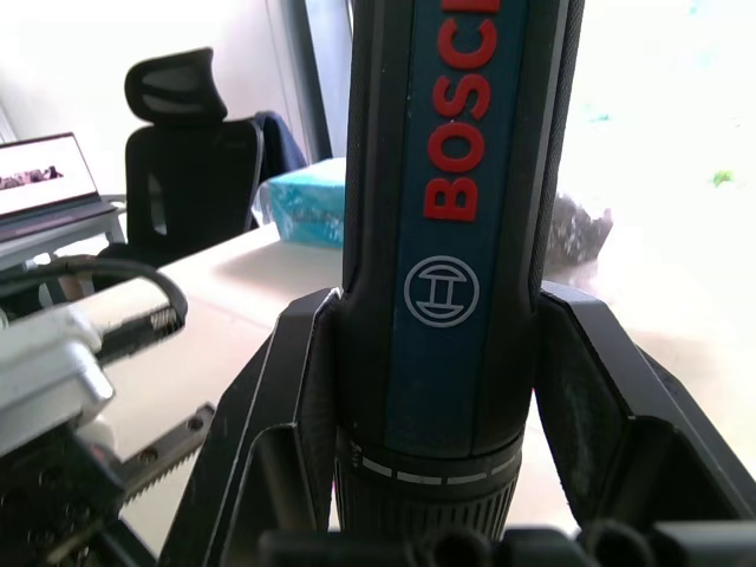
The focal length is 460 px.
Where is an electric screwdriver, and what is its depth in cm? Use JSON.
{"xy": [461, 95], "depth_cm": 6.4}
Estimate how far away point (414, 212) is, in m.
0.069
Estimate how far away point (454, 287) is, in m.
0.071
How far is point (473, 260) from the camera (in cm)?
7.0
